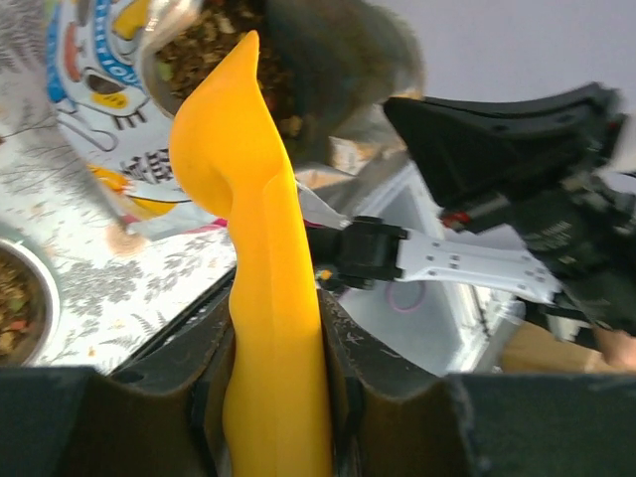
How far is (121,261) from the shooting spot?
1.437ft

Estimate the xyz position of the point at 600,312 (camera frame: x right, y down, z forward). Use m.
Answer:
(0.177, 0.047, 0.278)

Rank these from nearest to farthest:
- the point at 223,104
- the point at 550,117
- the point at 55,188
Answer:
the point at 223,104 < the point at 550,117 < the point at 55,188

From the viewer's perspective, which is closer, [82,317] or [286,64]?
[286,64]

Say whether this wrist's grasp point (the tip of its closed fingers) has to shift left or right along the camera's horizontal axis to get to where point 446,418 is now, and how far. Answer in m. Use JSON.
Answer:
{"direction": "right", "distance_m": 0.024}

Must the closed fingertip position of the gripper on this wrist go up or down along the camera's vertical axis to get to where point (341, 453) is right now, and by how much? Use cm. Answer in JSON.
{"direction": "down", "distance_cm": 2.2}

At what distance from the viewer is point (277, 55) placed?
36.7 centimetres

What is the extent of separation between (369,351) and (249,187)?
0.062 metres

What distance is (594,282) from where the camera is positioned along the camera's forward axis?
26.8 cm

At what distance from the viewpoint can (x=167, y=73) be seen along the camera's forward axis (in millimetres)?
313

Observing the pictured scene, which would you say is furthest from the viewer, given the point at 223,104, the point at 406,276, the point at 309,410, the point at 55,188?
the point at 406,276

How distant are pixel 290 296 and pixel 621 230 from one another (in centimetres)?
23.4

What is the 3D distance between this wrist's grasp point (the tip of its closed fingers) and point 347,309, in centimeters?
54.9

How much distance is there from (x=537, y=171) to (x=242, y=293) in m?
0.199

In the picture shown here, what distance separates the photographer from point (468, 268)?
1.697ft

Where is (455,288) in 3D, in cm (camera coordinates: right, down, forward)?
(28.9, 10.7, 92.6)

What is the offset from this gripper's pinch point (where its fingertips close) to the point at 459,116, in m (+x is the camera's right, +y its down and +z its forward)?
(0.098, -0.094, 0.117)

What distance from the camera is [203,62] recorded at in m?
0.321

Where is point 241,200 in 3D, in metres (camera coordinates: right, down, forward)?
(-0.023, -0.011, 0.126)

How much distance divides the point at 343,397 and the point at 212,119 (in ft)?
0.338

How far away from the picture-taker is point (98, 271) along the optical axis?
0.421 meters

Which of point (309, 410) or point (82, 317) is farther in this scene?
point (82, 317)

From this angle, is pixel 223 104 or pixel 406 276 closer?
pixel 223 104

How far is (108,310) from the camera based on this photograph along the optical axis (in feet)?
1.413

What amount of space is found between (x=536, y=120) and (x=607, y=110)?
0.035 m

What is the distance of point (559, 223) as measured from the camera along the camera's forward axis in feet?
0.836
